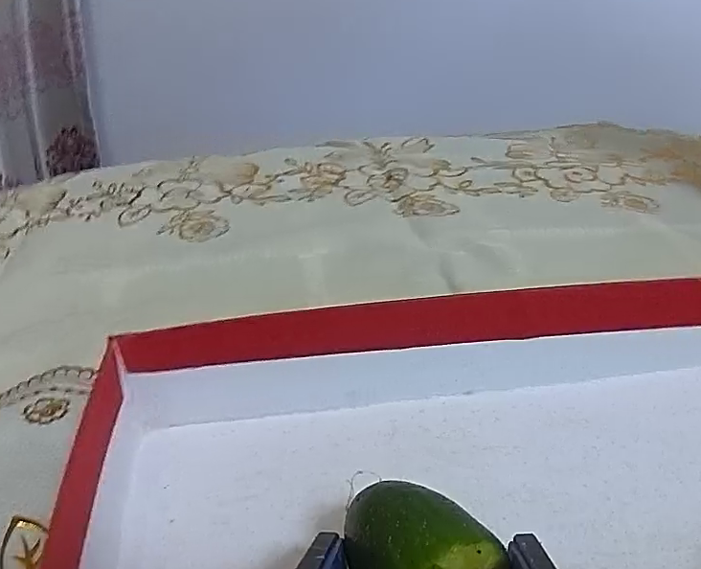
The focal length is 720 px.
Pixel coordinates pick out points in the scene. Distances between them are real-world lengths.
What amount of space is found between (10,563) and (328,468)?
9.9 cm

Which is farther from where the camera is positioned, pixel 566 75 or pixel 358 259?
pixel 566 75

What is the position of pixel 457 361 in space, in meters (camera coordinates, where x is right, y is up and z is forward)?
(0.034, -0.025, 0.228)

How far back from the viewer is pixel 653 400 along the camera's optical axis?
0.730ft

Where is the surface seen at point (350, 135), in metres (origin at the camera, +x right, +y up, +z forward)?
(-0.002, 0.226, 1.072)

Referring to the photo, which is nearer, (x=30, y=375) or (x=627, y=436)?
(x=627, y=436)

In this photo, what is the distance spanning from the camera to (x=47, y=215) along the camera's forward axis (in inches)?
15.75

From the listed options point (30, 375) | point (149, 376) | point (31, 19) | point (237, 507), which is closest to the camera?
point (237, 507)

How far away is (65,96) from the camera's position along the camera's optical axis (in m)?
1.136

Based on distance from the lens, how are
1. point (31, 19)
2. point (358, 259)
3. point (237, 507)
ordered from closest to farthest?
point (237, 507) < point (358, 259) < point (31, 19)

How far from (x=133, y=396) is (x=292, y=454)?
5.5 cm

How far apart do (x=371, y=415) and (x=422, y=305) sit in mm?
39

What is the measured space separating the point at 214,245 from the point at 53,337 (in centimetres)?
9.6

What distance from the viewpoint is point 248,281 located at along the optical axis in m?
0.316

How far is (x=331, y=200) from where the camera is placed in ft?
1.293

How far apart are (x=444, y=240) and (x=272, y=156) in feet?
0.543

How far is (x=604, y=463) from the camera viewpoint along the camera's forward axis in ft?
0.653

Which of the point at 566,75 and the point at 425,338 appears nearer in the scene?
the point at 425,338

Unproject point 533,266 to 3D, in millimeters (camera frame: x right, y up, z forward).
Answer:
(82, 9, 315)

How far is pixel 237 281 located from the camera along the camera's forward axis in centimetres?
31.6

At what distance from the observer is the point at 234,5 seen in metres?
1.023

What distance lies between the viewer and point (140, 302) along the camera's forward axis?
0.302m

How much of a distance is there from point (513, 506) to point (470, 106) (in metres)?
0.889
